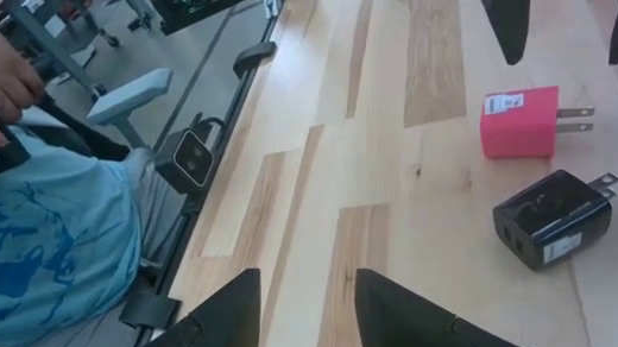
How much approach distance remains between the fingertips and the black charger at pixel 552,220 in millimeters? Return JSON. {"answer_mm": 75}
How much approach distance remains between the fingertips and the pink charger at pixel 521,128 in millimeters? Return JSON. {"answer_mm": 135}
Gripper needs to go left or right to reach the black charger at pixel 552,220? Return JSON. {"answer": "right"}
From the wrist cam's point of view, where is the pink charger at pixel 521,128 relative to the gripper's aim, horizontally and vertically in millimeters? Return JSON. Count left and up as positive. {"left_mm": -136, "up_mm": 25}
